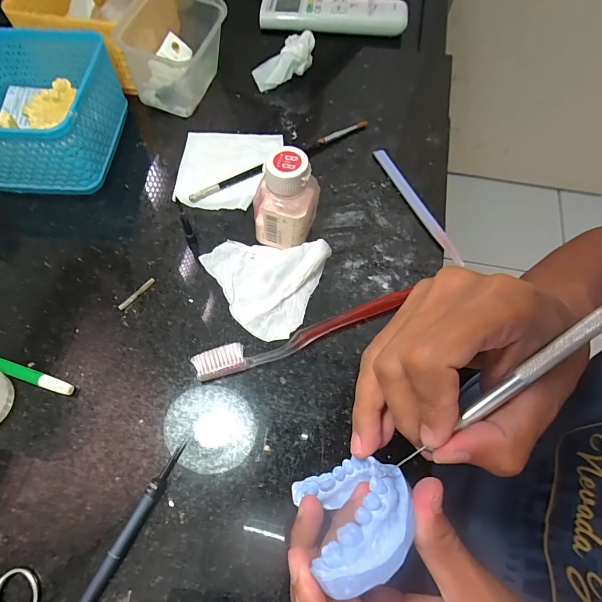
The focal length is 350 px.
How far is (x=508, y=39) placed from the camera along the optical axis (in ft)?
3.37

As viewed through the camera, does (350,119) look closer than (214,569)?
No

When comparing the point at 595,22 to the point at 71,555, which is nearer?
the point at 71,555

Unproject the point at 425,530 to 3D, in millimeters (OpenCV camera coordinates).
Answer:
(53, 100, 148)

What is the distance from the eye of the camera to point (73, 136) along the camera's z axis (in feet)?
0.91

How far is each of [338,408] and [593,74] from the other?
1.44 metres

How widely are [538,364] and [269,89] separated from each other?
0.36 metres

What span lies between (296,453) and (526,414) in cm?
13.0

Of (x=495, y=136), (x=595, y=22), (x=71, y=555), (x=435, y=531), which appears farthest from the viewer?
(x=495, y=136)

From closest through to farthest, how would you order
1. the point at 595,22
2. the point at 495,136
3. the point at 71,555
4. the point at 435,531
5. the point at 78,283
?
the point at 435,531 < the point at 71,555 < the point at 78,283 < the point at 595,22 < the point at 495,136

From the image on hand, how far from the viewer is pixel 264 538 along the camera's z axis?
0.644ft

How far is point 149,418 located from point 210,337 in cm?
7.2

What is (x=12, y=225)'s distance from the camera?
29.5 cm

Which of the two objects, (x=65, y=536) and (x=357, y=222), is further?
(x=357, y=222)

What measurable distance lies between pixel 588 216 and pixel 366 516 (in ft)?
5.40

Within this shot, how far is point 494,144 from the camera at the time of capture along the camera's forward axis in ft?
4.29

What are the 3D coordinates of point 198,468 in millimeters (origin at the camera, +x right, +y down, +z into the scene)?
(-68, 111, 211)

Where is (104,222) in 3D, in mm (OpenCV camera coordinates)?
(-175, -67, 302)

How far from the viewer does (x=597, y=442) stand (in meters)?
0.26

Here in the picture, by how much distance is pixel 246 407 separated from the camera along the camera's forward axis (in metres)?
0.23

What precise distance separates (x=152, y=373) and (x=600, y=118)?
5.298 feet

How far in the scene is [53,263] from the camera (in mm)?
279

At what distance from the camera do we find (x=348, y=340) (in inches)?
10.45
